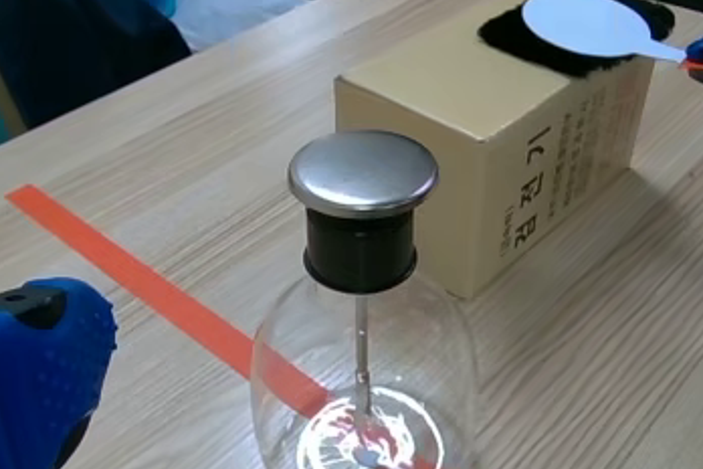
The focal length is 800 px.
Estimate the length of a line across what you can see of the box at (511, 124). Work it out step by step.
Actual size ≈ 13.0 cm
Endpoints: (452, 21), (565, 217)
Size in the image = √((565 - 452)² + (217 - 21)²) = 226 px
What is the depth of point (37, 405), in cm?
9.5
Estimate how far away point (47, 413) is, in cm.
9.8
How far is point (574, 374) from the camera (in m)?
0.392
